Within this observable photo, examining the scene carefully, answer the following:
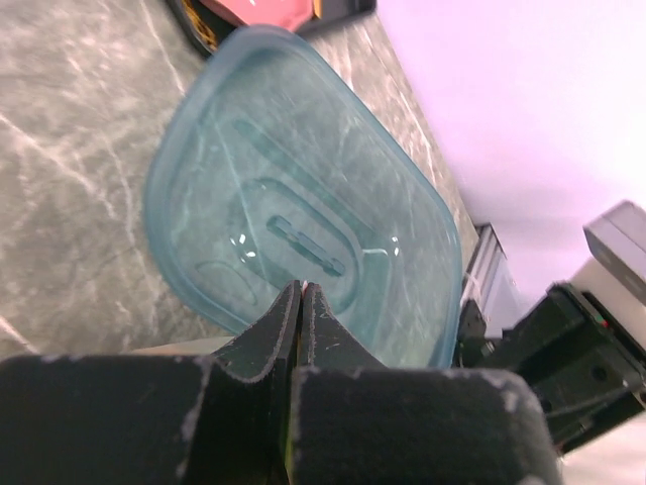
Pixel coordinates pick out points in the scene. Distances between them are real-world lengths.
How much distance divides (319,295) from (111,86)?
0.863ft

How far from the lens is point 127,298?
0.279 m

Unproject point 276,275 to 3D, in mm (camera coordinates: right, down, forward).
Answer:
(-43, 29, 378)

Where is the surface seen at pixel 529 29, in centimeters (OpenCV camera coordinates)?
(29.3, -30.3, 55.0)

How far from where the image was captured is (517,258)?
2.605ft

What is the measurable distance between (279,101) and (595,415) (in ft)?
1.219

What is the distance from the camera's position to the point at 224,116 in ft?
1.184

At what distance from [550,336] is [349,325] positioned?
250 millimetres

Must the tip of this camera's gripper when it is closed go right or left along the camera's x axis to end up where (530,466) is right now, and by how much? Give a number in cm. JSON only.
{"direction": "right", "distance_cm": 2.1}

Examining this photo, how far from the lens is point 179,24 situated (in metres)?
0.342

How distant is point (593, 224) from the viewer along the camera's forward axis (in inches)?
7.12

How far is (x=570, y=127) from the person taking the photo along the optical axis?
0.600m

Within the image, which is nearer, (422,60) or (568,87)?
(568,87)

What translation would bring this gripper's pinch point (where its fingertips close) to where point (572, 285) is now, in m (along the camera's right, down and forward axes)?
(0.153, 0.006, 0.079)

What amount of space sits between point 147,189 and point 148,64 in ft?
0.508

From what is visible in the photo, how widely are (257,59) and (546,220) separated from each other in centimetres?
58.8

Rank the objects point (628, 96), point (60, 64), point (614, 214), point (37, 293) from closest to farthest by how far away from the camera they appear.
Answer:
point (614, 214) < point (37, 293) < point (60, 64) < point (628, 96)

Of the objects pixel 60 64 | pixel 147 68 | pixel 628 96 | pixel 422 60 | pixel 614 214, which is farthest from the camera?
pixel 422 60

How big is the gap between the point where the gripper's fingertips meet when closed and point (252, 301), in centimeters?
21.5

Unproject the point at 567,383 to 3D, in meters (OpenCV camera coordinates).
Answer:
(0.128, 0.072, 0.202)

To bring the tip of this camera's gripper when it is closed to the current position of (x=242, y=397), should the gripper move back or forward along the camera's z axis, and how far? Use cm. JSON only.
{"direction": "back", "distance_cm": 10.6}

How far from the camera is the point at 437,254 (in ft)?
2.007

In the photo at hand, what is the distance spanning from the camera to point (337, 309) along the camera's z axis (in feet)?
1.412

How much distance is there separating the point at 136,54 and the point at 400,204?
14.45 inches

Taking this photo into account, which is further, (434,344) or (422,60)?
(422,60)

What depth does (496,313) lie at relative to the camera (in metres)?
0.732

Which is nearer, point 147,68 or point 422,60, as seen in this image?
point 147,68
